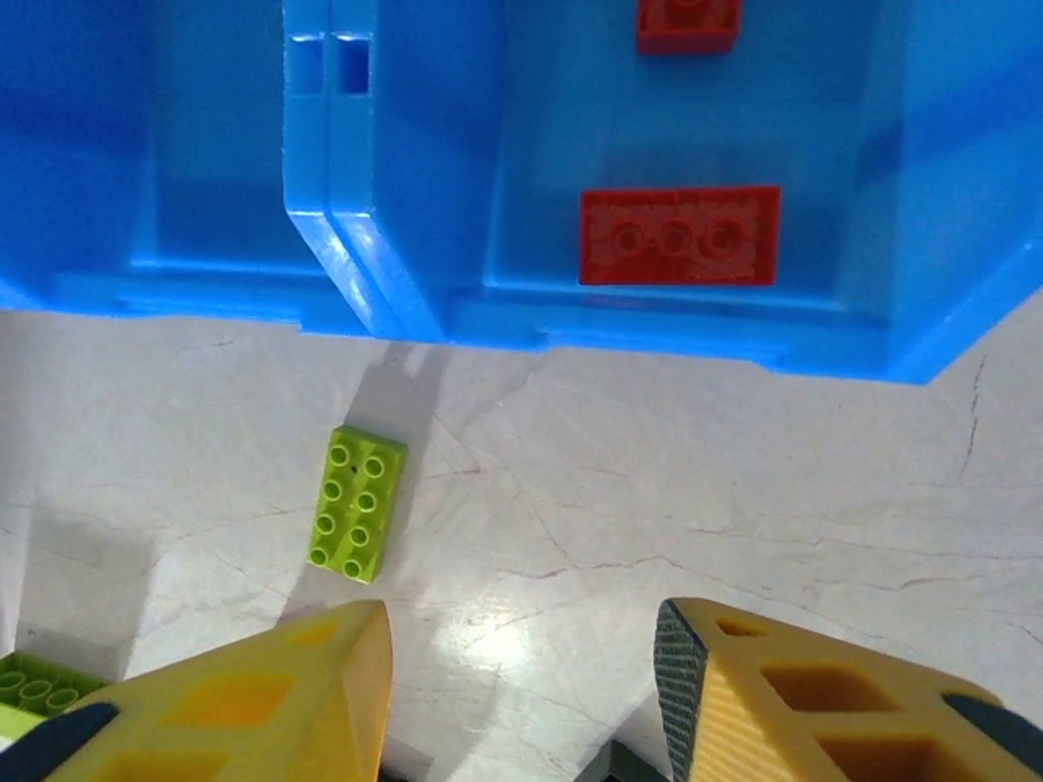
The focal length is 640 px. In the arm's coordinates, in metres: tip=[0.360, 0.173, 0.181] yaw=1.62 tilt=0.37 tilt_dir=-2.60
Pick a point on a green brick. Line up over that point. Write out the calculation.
Green brick: at (357, 502)
Where the gripper would land: (598, 427)
Error right in the picture ≈ -0.100 m
Error up in the picture ≈ -0.032 m
Picture right, in the arm's axes = (cos(yaw), sin(yaw)) = (cos(1.62), sin(1.62)) = (-0.049, 0.999)
Picture up, in the arm's axes = (-sin(yaw), cos(yaw)) = (-0.999, -0.049)
Move = error right × picture right + error up × picture up = -0.100 × (-0.049, 0.999) + (-0.032) × (-0.999, -0.049) = (0.037, -0.098) m
New position = tip + move = (0.360, 0.173) + (0.037, -0.098) = (0.397, 0.075) m
Distance to move = √(0.037² + (-0.098)²) = 0.105 m
Lined up before the move (within 0.02 m)? 0.105 ≥ 0.02, so no
